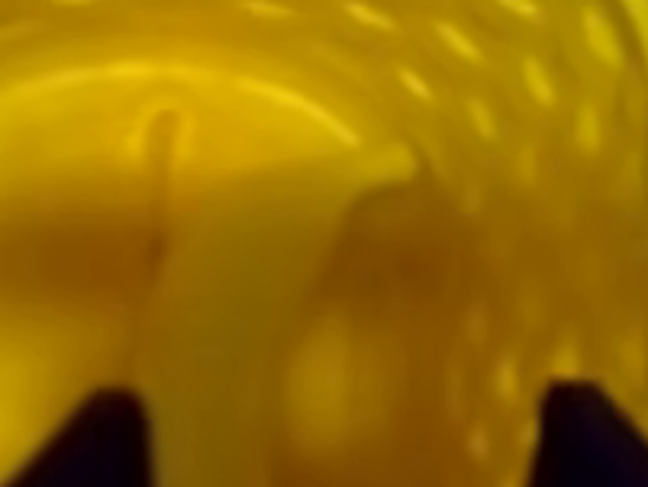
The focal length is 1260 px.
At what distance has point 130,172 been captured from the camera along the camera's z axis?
0.941 ft

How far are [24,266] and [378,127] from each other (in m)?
0.087

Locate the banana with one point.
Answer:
(240,337)

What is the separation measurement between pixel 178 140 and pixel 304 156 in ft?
0.097

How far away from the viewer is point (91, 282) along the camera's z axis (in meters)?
0.282

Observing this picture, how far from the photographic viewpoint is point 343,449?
0.926ft

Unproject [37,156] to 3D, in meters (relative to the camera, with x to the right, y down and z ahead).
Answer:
(-0.066, -0.020, 0.281)

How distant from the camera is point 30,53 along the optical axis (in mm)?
269

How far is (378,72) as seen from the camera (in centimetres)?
27.7

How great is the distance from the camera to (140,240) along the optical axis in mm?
286

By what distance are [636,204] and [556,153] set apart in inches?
1.01

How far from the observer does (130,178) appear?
0.941ft

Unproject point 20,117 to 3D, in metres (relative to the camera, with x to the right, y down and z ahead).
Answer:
(-0.069, -0.028, 0.277)

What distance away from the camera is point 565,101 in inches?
9.62
